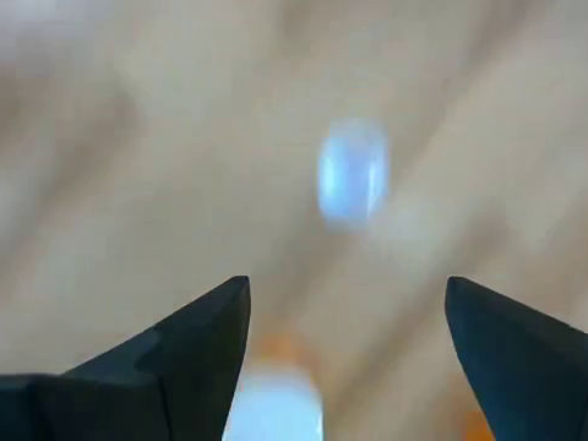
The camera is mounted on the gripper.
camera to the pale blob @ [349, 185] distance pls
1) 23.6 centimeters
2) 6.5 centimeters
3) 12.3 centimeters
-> 1) 23.6 centimeters
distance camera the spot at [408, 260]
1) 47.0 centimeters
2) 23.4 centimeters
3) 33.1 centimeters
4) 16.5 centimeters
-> 2) 23.4 centimeters
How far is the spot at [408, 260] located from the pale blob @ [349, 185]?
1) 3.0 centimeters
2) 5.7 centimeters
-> 2) 5.7 centimeters
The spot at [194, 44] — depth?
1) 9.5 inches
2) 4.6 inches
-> 1) 9.5 inches
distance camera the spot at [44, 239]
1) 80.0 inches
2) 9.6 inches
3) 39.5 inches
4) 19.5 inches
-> 2) 9.6 inches
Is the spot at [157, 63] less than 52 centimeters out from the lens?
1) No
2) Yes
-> 2) Yes
